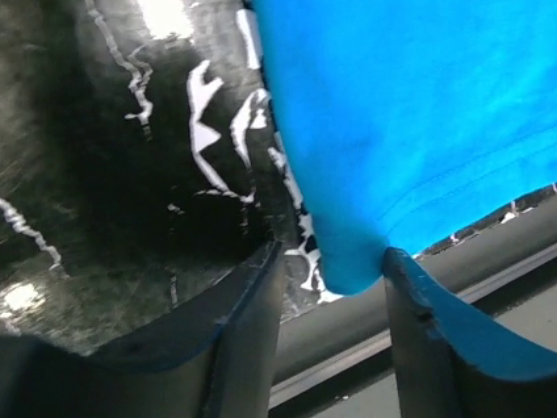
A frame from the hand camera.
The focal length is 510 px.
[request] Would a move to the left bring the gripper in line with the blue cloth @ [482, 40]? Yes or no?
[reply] no
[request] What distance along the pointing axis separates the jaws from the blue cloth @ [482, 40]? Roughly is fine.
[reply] 0.05 m.
